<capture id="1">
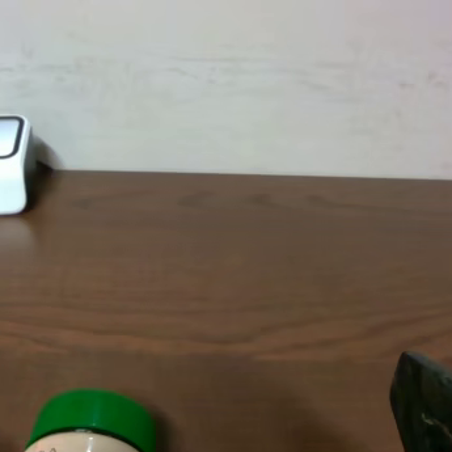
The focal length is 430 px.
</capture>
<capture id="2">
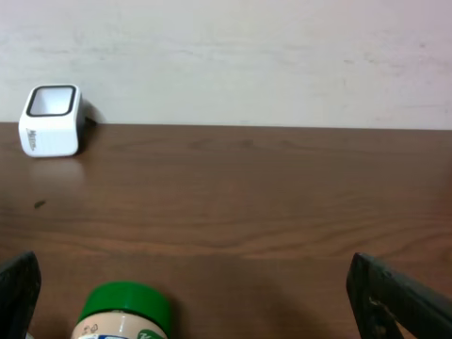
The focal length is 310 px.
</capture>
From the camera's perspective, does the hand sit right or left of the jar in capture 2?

right

